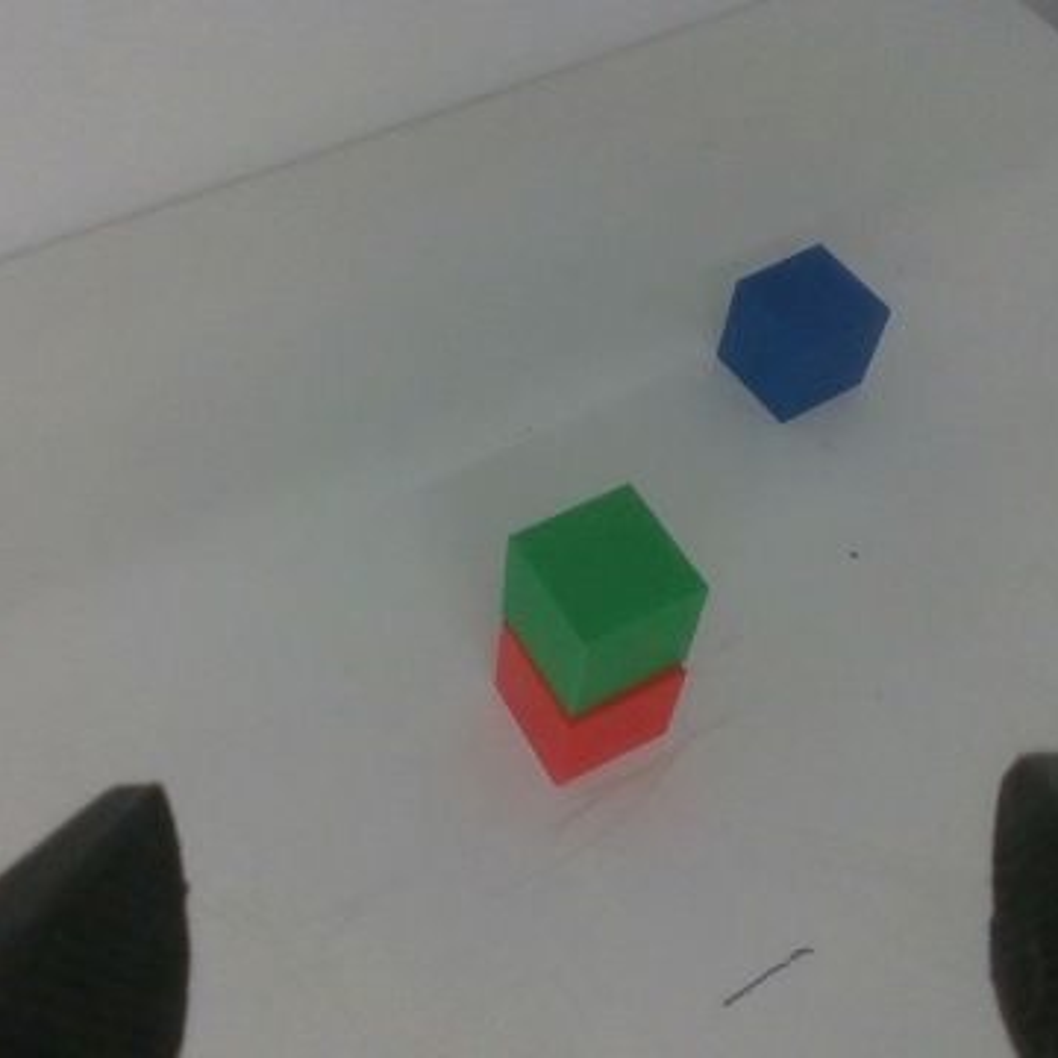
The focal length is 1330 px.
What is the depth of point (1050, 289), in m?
0.702
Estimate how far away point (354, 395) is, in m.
0.632
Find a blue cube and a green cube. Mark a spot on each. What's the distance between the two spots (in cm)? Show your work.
Blue cube: at (806, 318), depth ≈ 58.9 cm
Green cube: at (603, 589), depth ≈ 43.9 cm
Offset across the image ≈ 14.8 cm
Depth offset = 58.9 − 43.9 = 15.0 cm
Straight-line distance = √(offset across the image² + depth offset²) = √(14.8² + 15.0²) = 21.1 cm
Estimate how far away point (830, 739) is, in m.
0.531
